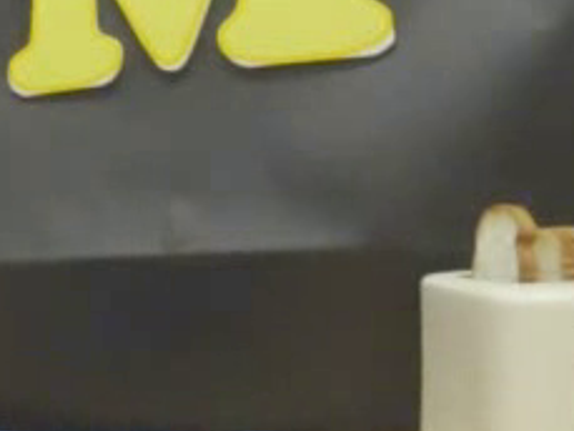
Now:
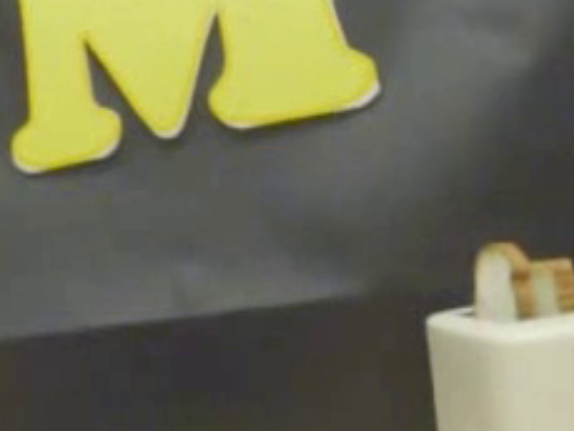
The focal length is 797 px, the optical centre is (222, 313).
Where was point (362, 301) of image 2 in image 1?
[356, 255]
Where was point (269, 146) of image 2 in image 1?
[275, 88]
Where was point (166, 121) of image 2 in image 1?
[171, 54]
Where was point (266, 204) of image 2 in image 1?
[267, 147]
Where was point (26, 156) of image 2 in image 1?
[22, 80]
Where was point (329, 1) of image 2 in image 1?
out of view
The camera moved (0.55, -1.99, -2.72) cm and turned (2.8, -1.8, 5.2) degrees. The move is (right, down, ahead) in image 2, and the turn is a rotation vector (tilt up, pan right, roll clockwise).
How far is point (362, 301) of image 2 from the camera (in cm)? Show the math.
In image 1: (356, 255)
Lens distortion: too large to triangulate
Depth ≈ 66.8 cm
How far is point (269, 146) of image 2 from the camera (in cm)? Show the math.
In image 1: (275, 88)
Lens distortion: too large to triangulate
Depth ≈ 68.6 cm
